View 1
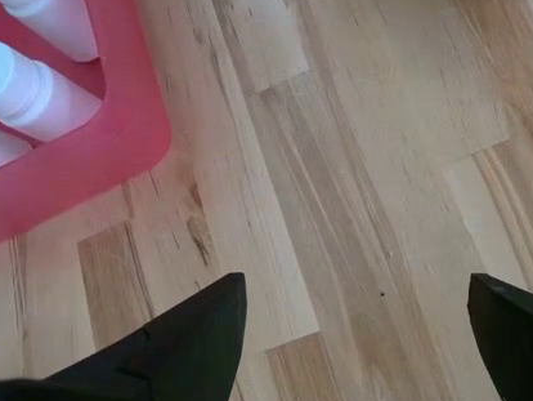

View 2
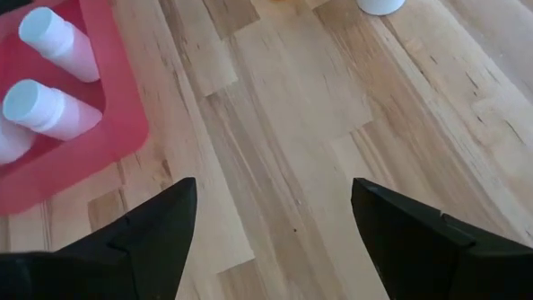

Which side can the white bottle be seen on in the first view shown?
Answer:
left
